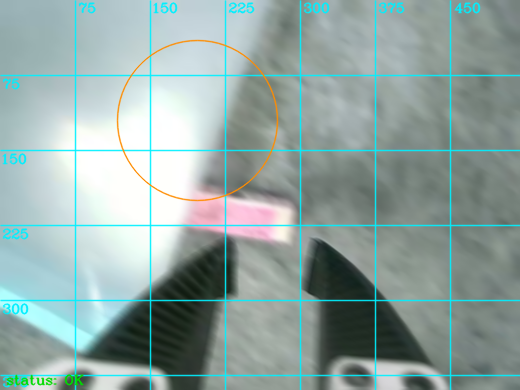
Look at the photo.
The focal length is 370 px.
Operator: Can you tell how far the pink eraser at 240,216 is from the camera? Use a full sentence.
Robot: Along the camera's viewing axis, the pink eraser at 240,216 is 16.0cm out.
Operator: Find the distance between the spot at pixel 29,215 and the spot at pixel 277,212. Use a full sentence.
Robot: Going straight from the spot at pixel 29,215 to the spot at pixel 277,212 covers 11.6cm.
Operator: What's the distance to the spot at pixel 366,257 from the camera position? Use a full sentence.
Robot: In this image, the depth of the spot at pixel 366,257 is roughly 18.1cm.
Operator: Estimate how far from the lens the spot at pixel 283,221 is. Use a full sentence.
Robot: In camera coordinates, the spot at pixel 283,221 has a depth of 16.2cm.
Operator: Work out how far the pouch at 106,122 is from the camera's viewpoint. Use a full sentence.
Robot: The pouch at 106,122 has a depth from the camera of 15.9cm.
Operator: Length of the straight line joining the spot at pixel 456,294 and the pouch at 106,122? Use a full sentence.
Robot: Measured in 3D, the distance from the spot at pixel 456,294 to the pouch at 106,122 is 18.7cm.
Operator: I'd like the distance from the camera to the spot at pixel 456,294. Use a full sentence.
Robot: The estimated depth of the spot at pixel 456,294 from the camera is 18.8cm.
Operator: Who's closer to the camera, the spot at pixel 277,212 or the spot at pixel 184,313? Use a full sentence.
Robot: Weighing the spot at pixel 277,212 against the spot at pixel 184,313 for camera distance, the nearer is the spot at pixel 184,313.
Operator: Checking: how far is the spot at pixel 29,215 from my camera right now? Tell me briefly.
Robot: The camera depth at the spot at pixel 29,215 is 17.2cm.
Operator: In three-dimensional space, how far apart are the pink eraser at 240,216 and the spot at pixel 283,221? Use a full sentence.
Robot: In the real scene, the pink eraser at 240,216 and the spot at pixel 283,221 are separated by 1.9cm, point to point.
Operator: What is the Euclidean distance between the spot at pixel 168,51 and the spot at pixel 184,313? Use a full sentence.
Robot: The distance of the spot at pixel 168,51 from the spot at pixel 184,313 is about 10.7cm.
